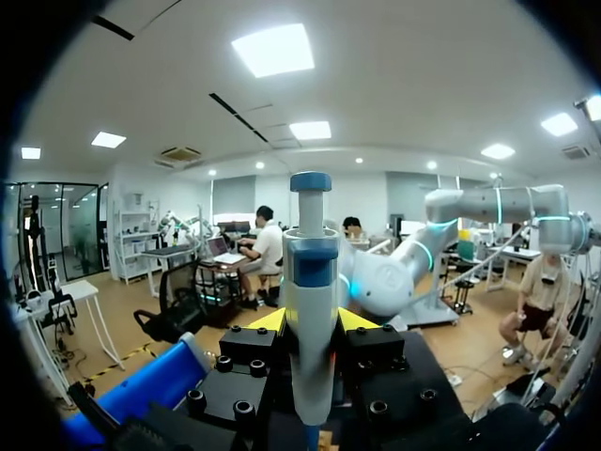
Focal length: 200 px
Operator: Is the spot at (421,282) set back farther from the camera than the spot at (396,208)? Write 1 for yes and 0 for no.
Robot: 0
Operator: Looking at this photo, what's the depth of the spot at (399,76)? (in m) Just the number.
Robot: 1.39
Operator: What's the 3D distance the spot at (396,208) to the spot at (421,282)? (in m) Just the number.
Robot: 2.33
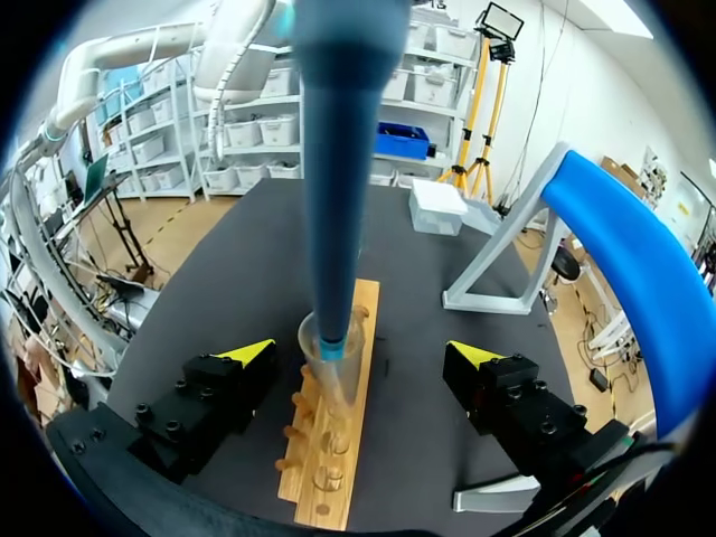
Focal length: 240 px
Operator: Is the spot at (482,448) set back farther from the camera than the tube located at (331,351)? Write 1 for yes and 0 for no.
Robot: 1
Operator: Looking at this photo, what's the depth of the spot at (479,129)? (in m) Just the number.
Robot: 1.74
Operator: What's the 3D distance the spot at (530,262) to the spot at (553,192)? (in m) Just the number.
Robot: 1.97
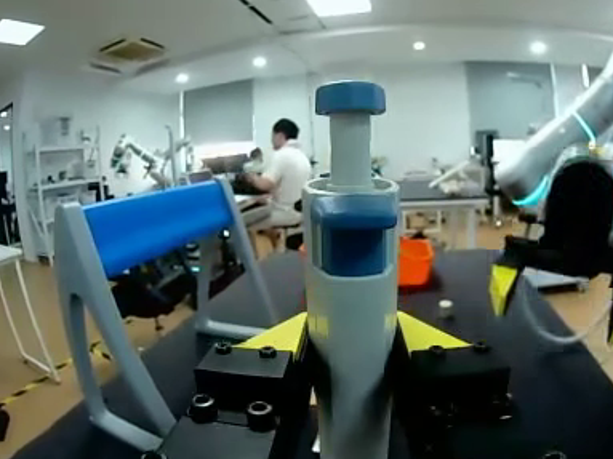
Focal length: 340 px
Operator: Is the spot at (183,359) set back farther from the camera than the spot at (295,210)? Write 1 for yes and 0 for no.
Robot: 0
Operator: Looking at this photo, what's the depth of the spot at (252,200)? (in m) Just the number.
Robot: 2.64
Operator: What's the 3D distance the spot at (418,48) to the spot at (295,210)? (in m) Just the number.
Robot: 3.19
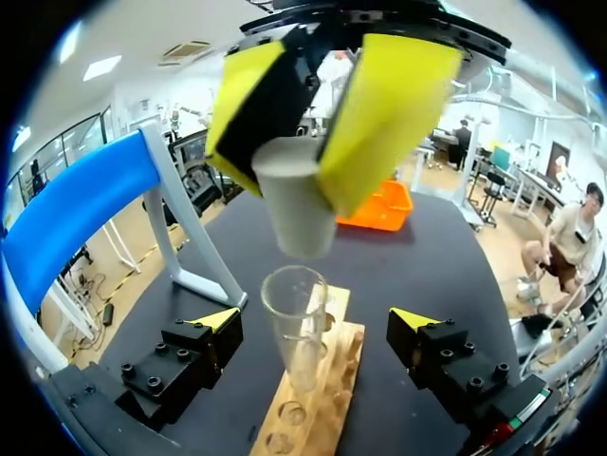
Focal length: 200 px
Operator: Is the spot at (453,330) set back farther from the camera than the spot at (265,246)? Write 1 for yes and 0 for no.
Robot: 0
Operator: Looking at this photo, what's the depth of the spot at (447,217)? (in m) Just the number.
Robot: 0.49
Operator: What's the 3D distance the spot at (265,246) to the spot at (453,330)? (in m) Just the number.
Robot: 0.36
